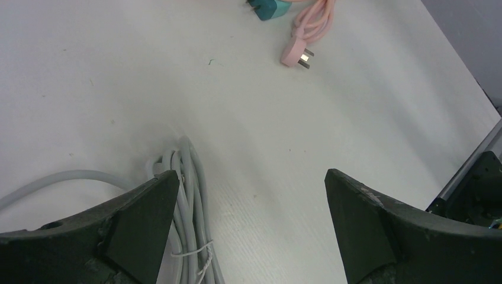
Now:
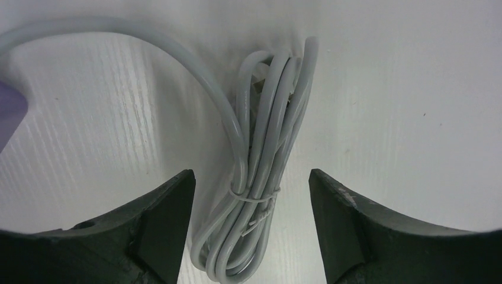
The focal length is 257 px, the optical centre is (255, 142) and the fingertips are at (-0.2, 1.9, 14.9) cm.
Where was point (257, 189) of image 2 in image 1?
[192, 244]
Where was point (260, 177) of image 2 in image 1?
[189, 233]
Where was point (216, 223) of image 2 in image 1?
[176, 279]
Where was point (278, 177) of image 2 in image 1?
[206, 232]
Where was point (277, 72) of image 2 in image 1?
[167, 165]
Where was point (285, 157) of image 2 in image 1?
[203, 216]
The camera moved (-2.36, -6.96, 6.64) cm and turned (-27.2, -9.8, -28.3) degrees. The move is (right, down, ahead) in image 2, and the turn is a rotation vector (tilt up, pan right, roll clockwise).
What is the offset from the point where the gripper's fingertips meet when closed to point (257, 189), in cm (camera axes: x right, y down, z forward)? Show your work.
Match in image 1: (192, 244)
Lens distortion: small
Corrected for the turn = (192, 244) rotated by (27.2, 9.8, 28.3) degrees = (229, 92)
Disparity in y = 92 - 189 = -97 px
Pixels from centre = 92 - 142 = -50 px
Depth = (focal length · move down - pixels from centre · move ahead) / disparity = (257 · (-6.96) - (-50) · 6.64) / (-97) = (-1788.72 - (-332)) / (-97) = -1456.72 / (-97) = 15.0 cm
Right of the camera = (x - centre x) · depth / focal length = (257 - 255) · 15.0 / 257 = 0.1 cm
Down from the camera = (y - centre y) · depth / focal length = (189 - 142) · 15.0 / 257 = 2.7 cm
From the fingertips = (right, down, depth) - fingertips = (0.1, 2.7, 15.0) - (-0.2, 1.9, 14.9) = (0.3, 0.8, 0.1) cm
Between the fingers? yes
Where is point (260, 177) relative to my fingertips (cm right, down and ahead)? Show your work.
Match in image 1: (189, 233)
Lens distortion: small
Corrected for the turn = (189, 233) rotated by (27.2, 9.8, 28.3) degrees = (231, 82)
Disparity in y = 82 - 177 = -95 px
Pixels from centre = 82 - 142 = -60 px
Depth = (focal length · move down - pixels from centre · move ahead) / disparity = (257 · (-6.96) - (-60) · 6.64) / (-95) = (-1788.72 - (-398.4)) / (-95) = -1390.32 / (-95) = 14.6 cm
Right of the camera = (x - centre x) · depth / focal length = (260 - 255) · 14.6 / 257 = 0.3 cm
Down from the camera = (y - centre y) · depth / focal length = (177 - 142) · 14.6 / 257 = 2.0 cm
From the fingertips = (right, down, depth) - fingertips = (0.3, 2.0, 14.6) - (-0.2, 1.9, 14.9) = (0.5, 0.1, -0.3) cm
Between the fingers? yes
